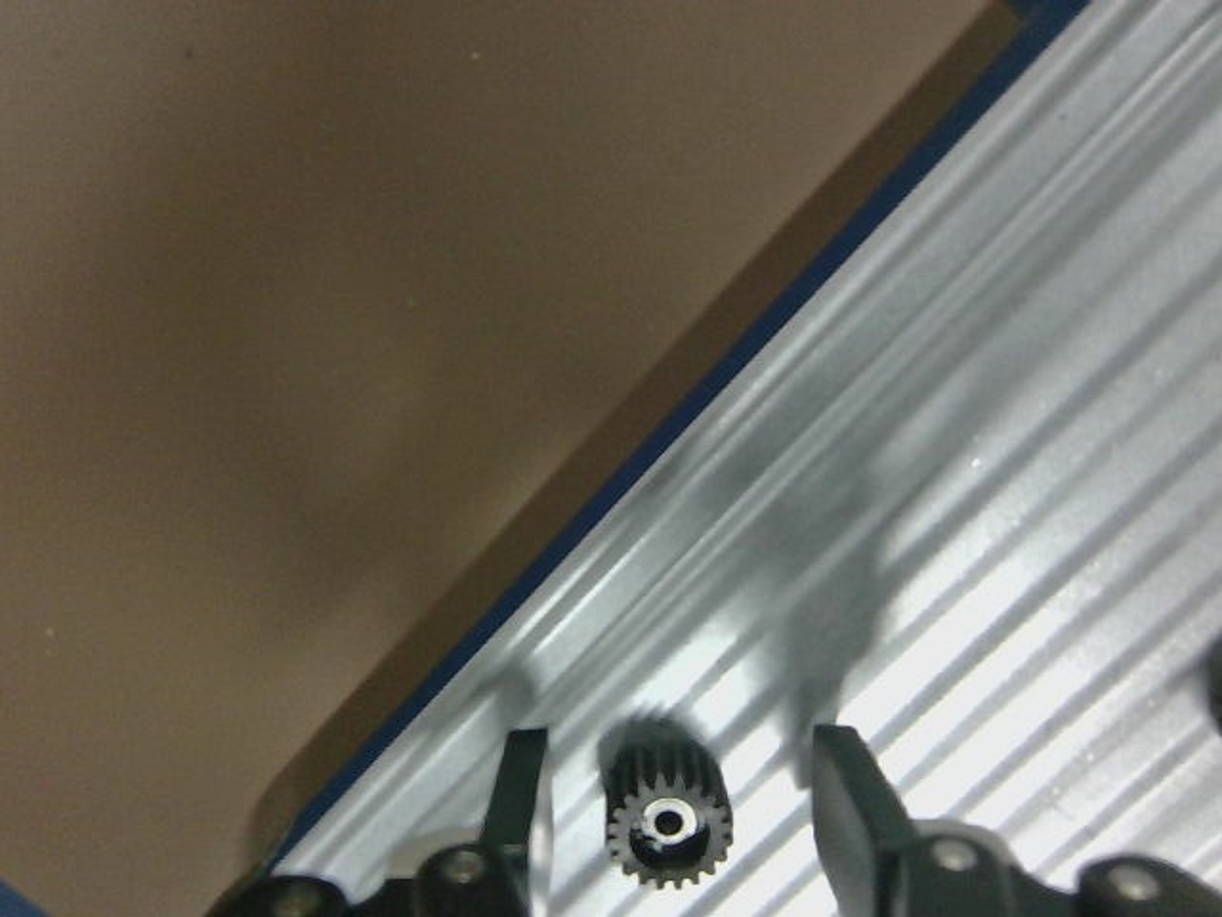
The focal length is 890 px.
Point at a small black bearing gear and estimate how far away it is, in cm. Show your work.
Pixel: (669, 807)
Endpoints: (608, 809), (730, 809)
Size in pixels = 730 − 608 = 122 px
True size ≈ 2.0 cm
Distance from the camera = focal length × true size / size in pixels = 890 × 2.0 / 122 = 14.6 cm
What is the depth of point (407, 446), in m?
0.15
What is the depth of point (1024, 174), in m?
0.14
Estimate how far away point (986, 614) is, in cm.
15.1
